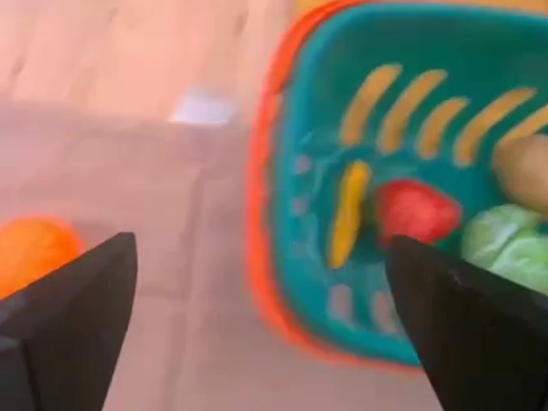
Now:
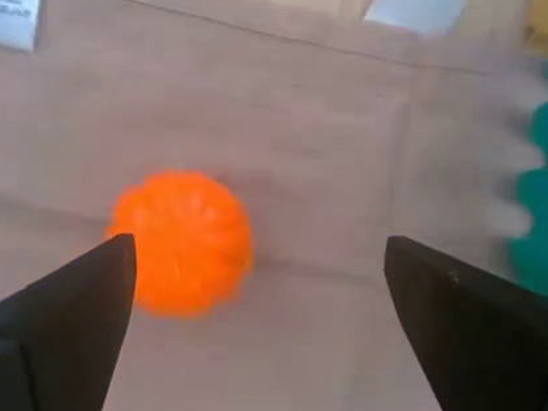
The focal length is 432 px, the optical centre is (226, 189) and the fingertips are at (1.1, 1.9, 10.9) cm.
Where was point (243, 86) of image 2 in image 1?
[91, 165]
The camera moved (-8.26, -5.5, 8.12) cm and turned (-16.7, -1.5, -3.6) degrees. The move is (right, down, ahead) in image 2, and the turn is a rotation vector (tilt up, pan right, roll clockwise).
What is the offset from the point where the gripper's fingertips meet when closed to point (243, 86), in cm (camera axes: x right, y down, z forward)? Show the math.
In image 1: (91, 165)
Lens distortion: small
Corrected for the turn = (91, 165) rotated by (16.7, 1.5, 3.6) degrees = (101, 25)
Parallax in x = 101 - 243 = -142 px
Pixels from centre = 101 - 226 = -125 px
Depth = (focal length × move right - pixels from centre × move ahead) / parallax = (432 × (-8.26) - (-125) × 8.12) / (-142) = (-3568.32 - (-1015)) / (-142) = -2553.32 / (-142) = 18.0 cm
Right of the camera = (x - centre x) × depth / focal length = (243 - 226) × 18.0 / 432 = 0.7 cm
Down from the camera = (y - centre y) × depth / focal length = (86 - 189) × 18.0 / 432 = -4.3 cm
From the fingertips = (right, down, depth) - fingertips = (0.7, -4.3, 18.0) - (1.1, 1.9, 10.9) = (-0.4, -6.2, 7.1) cm
Between the fingers? no
